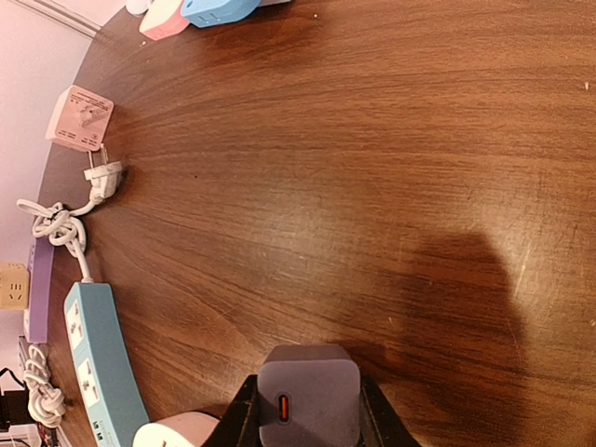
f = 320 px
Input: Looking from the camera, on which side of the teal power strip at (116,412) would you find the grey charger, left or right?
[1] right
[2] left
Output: 1
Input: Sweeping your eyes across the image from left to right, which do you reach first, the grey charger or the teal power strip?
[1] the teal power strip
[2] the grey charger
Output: 1
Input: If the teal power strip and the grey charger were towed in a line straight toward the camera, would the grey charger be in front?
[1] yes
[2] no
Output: 1
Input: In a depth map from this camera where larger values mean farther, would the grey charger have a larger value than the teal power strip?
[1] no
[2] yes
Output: 1
